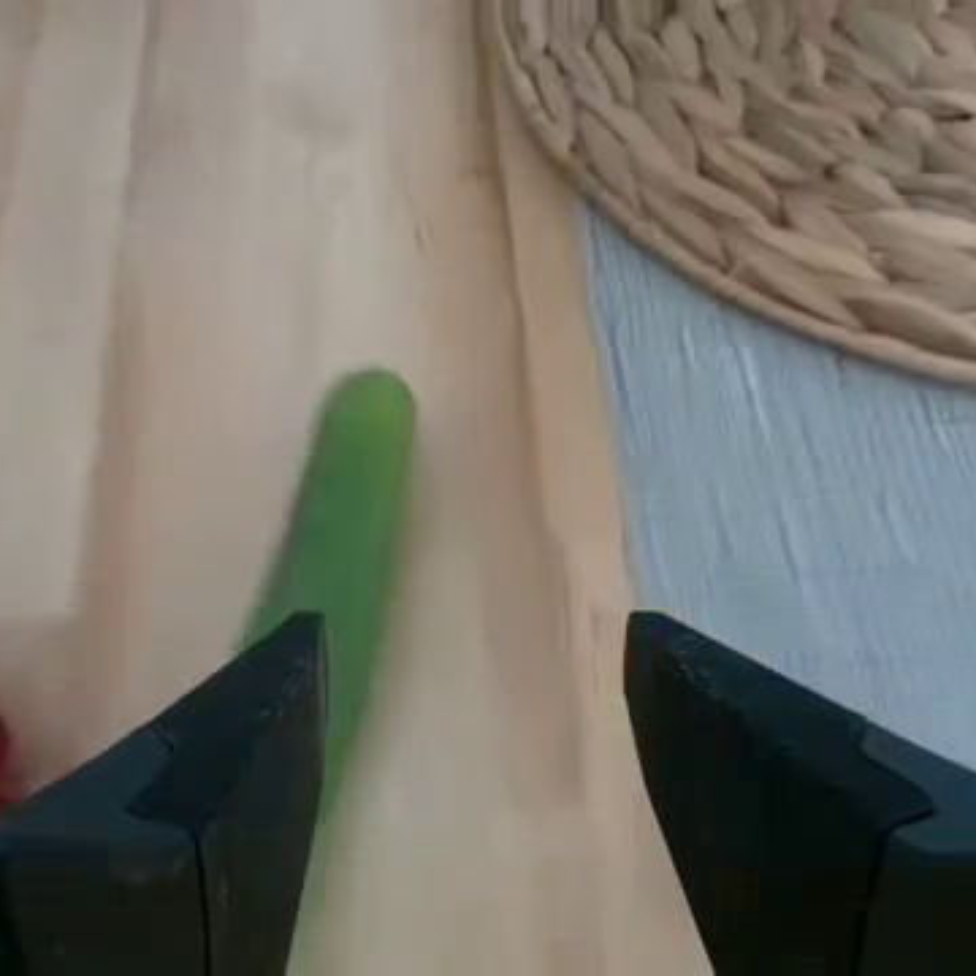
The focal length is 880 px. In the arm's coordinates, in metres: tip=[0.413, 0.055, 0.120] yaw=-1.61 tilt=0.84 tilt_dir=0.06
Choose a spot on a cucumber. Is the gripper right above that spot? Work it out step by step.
Cucumber: at (353, 516)
Where the gripper would land: (508, 797)
Offset right in the picture ≈ -0.036 m
Offset up in the picture ≈ 0.065 m
Picture right, in the arm's axes = (cos(yaw), sin(yaw)) = (cos(-1.61), sin(-1.61)) = (-0.039, -0.999)
Picture up, in the arm's axes = (-sin(yaw), cos(yaw)) = (0.999, -0.039)
Move = offset right × picture right + offset up × picture up = -0.036 × (-0.039, -0.999) + 0.065 × (0.999, -0.039) = (0.066, 0.033) m
Target = tip + move = (0.413, 0.055) + (0.066, 0.033) = (0.479, 0.088) m
Length of the move = √(0.066² + 0.033²) = 0.074 m
Lined up (within 0.02 m)? 0.074 ≥ 0.02, so no
